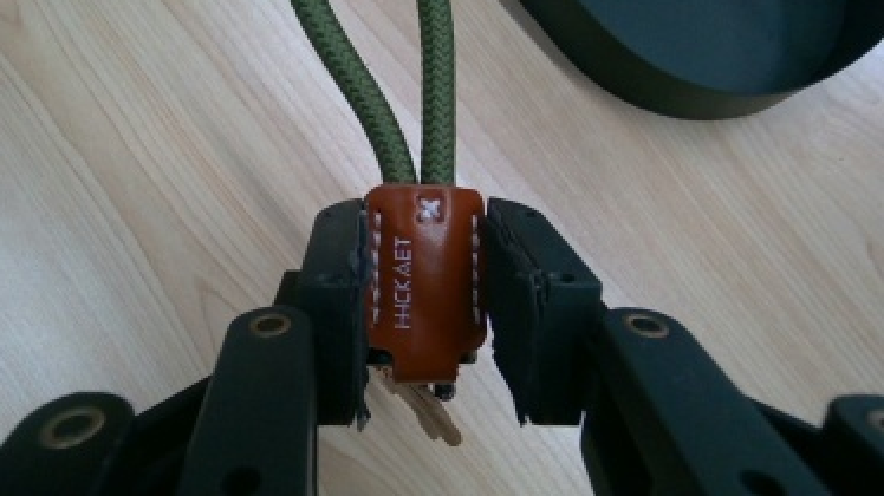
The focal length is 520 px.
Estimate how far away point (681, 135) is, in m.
0.222
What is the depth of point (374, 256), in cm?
9.7
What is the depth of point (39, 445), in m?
0.053
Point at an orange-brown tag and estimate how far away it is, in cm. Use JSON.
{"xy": [426, 317], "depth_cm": 9.6}
